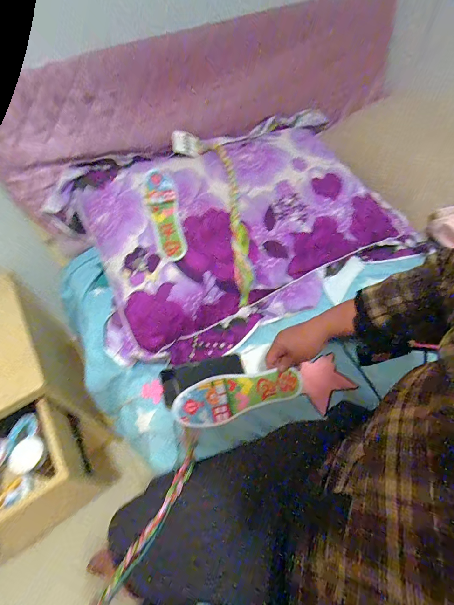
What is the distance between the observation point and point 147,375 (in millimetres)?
564

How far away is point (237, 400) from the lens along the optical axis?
1.543 feet

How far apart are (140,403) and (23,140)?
0.562m

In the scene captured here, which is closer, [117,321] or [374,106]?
[117,321]

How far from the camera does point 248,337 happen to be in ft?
2.015

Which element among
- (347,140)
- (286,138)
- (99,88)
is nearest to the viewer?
(99,88)

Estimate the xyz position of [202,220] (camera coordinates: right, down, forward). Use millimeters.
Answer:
(-51, -168, 611)

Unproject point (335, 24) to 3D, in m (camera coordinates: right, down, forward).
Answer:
(0.202, -0.518, 0.555)

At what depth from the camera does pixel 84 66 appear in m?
0.579

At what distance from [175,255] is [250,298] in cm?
18.3

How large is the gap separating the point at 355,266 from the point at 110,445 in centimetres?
82.8

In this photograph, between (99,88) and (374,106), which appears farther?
(374,106)

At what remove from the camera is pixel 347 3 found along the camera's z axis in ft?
1.523

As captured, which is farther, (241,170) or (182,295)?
(241,170)

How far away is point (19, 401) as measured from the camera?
0.580 m

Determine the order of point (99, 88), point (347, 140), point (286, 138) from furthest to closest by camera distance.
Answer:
1. point (347, 140)
2. point (286, 138)
3. point (99, 88)

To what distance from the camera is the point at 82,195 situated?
0.644 m

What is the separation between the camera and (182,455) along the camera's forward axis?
0.486m

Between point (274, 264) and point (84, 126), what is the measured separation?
0.494 meters

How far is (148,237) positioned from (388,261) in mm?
575

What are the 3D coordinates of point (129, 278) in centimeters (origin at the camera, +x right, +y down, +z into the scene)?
(-19.2, -4.7, 58.7)

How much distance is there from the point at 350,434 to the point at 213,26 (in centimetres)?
88.3

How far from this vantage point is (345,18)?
51.4 cm
